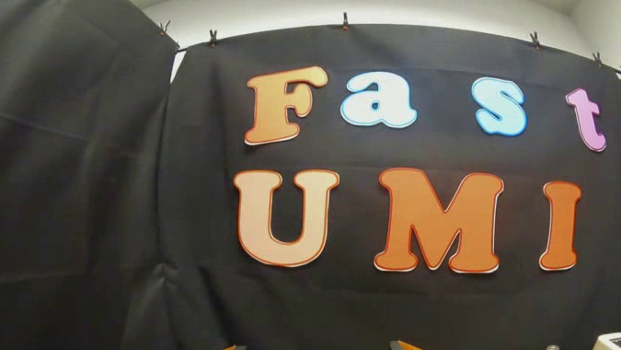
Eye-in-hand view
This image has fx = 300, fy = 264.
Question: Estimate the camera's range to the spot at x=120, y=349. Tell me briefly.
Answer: It's 22.0 in away.

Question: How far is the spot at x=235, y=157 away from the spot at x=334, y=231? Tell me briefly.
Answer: Best guess: 16.8 in.

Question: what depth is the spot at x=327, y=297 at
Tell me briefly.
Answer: Roughly 28.9 in from the viewpoint.

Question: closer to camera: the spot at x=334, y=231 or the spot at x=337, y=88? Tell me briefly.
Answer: That's the spot at x=334, y=231.

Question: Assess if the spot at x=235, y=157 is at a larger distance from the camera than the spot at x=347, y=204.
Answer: Yes.

